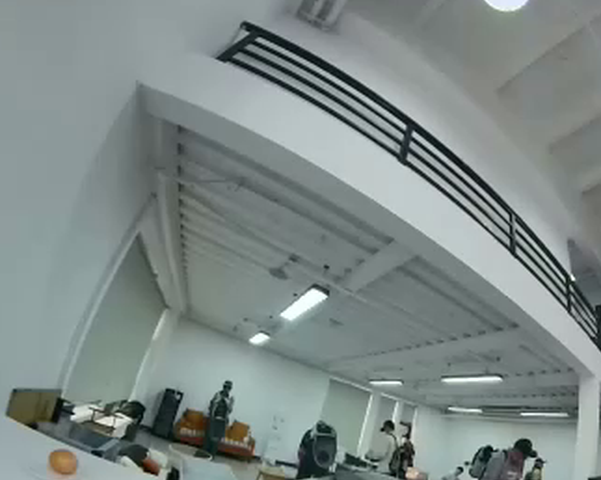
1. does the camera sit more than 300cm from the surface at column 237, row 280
yep
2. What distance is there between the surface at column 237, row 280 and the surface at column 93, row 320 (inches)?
77.5
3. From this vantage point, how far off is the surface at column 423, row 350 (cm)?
383.7
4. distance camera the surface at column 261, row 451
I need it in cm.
487.9
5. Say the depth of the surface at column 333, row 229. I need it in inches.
96.4
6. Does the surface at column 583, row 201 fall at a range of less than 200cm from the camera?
nope
